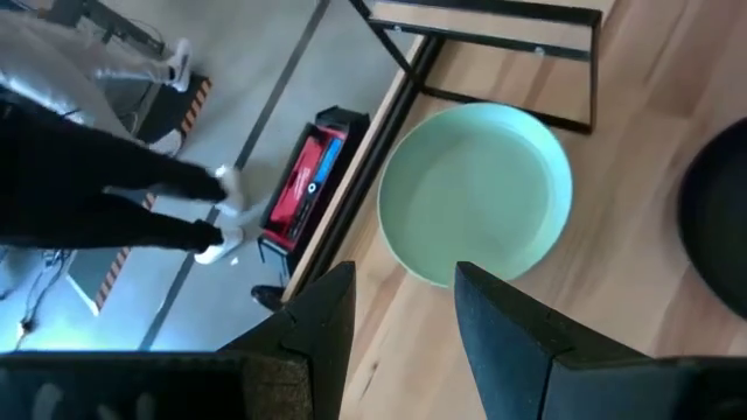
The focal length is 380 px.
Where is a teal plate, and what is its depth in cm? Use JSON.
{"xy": [475, 188], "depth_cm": 41.5}
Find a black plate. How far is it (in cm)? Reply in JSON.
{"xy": [712, 214], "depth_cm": 30.7}
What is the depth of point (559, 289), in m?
0.35
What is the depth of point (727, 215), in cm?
30.4
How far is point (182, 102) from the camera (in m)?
2.35
